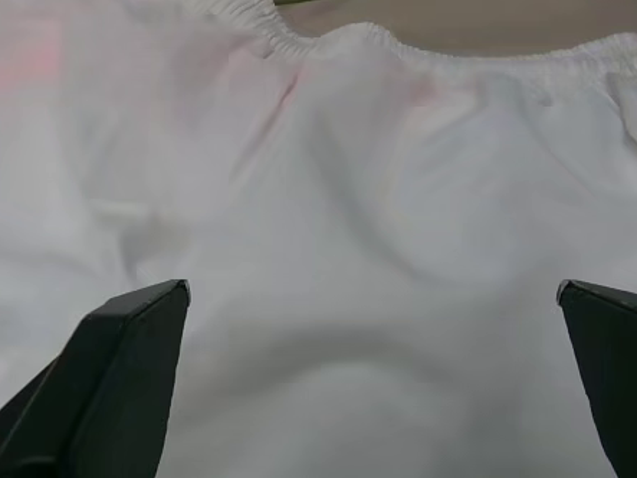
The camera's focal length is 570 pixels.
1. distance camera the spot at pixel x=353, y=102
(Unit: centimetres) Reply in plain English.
The spot at pixel x=353, y=102 is at a depth of 21.3 centimetres.
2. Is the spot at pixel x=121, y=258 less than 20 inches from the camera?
yes
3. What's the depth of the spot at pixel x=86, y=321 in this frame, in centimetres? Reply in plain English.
Along the camera's viewing axis, the spot at pixel x=86, y=321 is 7.7 centimetres out.
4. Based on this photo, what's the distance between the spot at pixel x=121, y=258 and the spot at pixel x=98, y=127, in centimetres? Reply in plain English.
The vector from the spot at pixel x=121, y=258 to the spot at pixel x=98, y=127 has a length of 6.2 centimetres.
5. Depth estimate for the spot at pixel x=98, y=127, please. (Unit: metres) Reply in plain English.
From the viewpoint of this photo, the spot at pixel x=98, y=127 is 0.209 metres away.
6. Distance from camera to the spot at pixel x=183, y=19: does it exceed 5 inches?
yes
